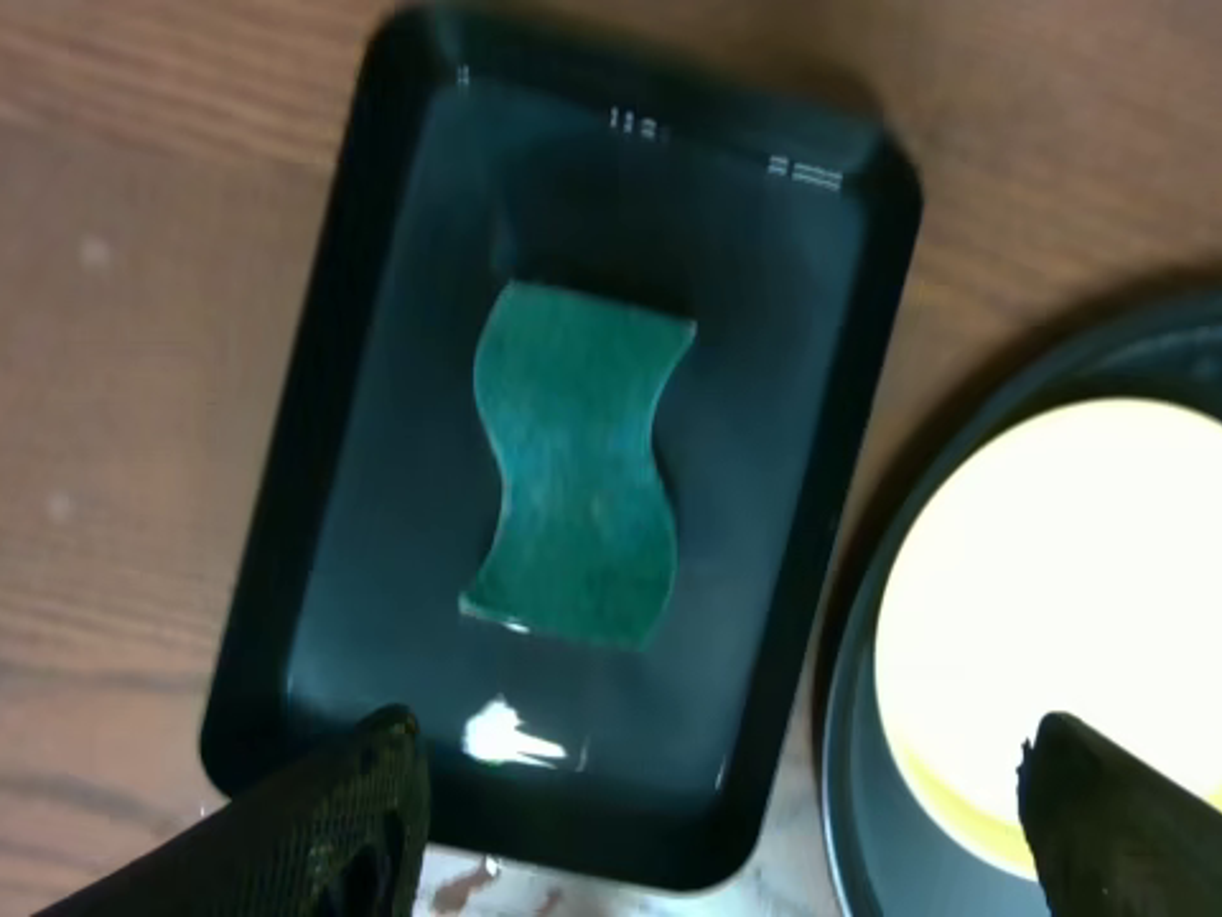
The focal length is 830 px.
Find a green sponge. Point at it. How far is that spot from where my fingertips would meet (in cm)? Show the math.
Where the fingertips would meet: pixel (717, 752), depth ~ 9.5 cm
Green sponge: pixel (581, 352), depth ~ 27.7 cm
Forward = object depth - fingertip depth = 27.7 - 9.5 = 18.2 cm
Right of the fingertips ~ -4.7 cm
Down from the fingertips ~ -6.9 cm
Straight-line distance = sqrt(forward**2 + right**2 + down**2) = sqrt(18.2**2 + (-4.7)**2 + (-6.9)**2) = 20.0 cm
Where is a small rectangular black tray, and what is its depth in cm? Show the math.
Position in the image: (558, 164)
Edge pixels: (470, 846), (660, 64)
Apparent size = sqrt((660 - 470)**2 + (846 - 64)**2) = 805 px
Actual size ~ 28.1 cm
Depth = focal length * actual size / apparent size = 830 * 28.1 / 805 = 29.0 cm
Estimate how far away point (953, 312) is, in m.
0.325
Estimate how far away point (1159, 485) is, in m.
0.327
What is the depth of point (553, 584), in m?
0.281
